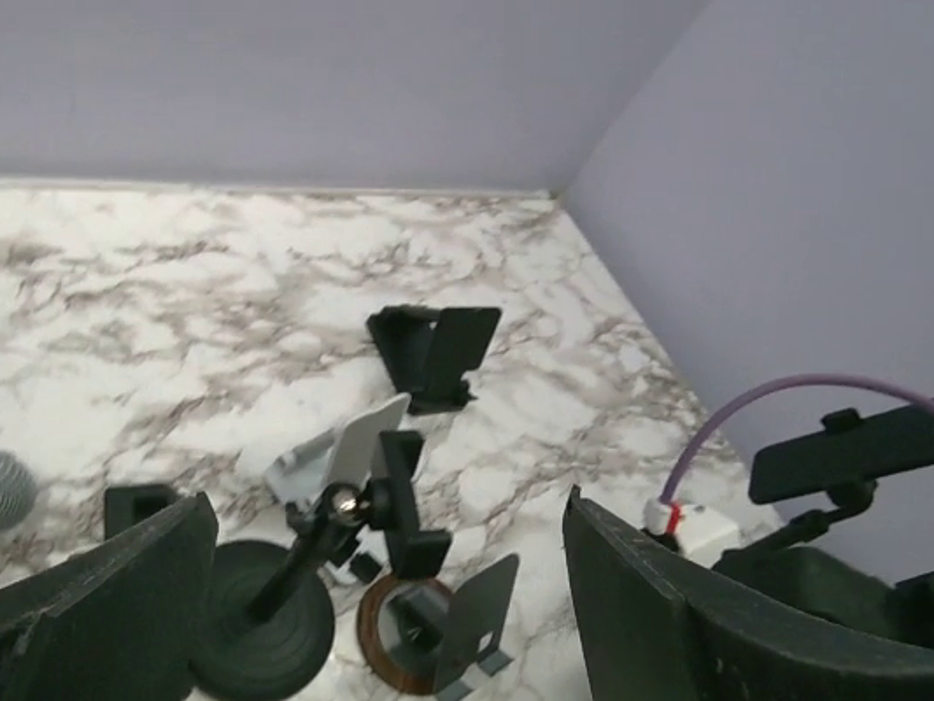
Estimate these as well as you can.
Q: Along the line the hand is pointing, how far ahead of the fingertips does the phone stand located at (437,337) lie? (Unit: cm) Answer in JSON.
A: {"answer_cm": 35.4}
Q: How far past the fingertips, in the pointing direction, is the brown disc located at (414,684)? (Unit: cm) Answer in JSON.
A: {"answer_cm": 9.2}
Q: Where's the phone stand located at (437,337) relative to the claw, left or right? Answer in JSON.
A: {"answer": "right"}
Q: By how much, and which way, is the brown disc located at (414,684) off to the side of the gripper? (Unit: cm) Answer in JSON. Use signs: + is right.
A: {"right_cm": 0.5}
